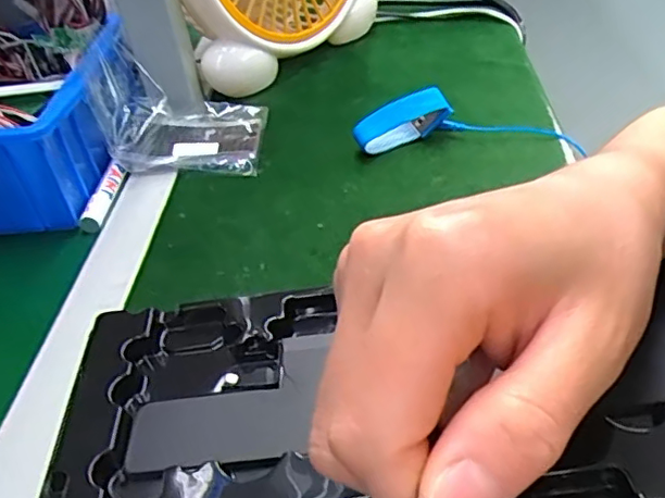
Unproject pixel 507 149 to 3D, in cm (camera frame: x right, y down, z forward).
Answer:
(13.1, -7.4, 46.9)

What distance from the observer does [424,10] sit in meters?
0.677

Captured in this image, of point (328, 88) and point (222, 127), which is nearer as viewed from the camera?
point (222, 127)

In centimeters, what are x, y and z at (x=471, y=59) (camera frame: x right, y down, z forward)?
(13.1, -17.9, 59.4)

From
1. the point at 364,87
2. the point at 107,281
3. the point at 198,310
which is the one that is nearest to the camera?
the point at 198,310

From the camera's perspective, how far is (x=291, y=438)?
23.3 cm

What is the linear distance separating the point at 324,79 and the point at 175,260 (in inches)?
10.40

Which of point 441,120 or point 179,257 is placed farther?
point 441,120

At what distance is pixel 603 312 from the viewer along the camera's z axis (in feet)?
0.468

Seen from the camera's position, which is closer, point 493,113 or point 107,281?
point 107,281

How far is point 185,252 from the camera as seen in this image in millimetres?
416

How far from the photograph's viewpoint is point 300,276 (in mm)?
395

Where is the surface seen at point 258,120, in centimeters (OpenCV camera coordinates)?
(-6.2, -10.8, 52.8)

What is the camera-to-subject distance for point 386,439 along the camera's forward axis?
0.403 ft

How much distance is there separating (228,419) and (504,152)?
0.311 meters

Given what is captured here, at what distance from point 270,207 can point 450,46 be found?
0.963 ft

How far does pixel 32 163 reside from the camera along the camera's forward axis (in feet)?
1.357

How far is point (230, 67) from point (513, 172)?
27.2 cm

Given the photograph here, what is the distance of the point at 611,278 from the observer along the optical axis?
0.484ft

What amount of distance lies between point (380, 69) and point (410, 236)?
48.4cm

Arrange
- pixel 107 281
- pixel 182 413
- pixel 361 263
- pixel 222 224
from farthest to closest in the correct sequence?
pixel 222 224 > pixel 107 281 > pixel 182 413 > pixel 361 263

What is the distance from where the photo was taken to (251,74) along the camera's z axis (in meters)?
0.582
